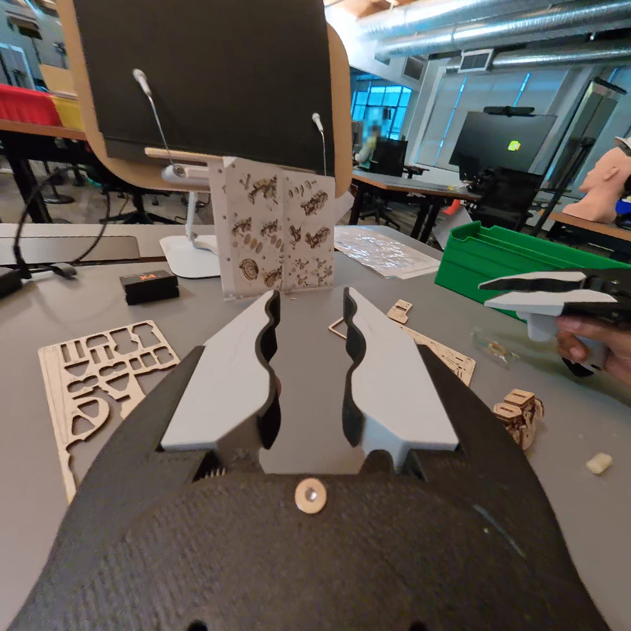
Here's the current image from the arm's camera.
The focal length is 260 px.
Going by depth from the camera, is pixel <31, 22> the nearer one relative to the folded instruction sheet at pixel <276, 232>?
No

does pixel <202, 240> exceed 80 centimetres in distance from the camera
No

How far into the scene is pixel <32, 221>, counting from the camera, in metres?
1.439 metres

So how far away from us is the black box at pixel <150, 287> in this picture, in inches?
12.2 inches

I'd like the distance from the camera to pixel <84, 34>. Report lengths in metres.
0.245 metres

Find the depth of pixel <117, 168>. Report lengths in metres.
0.278 metres

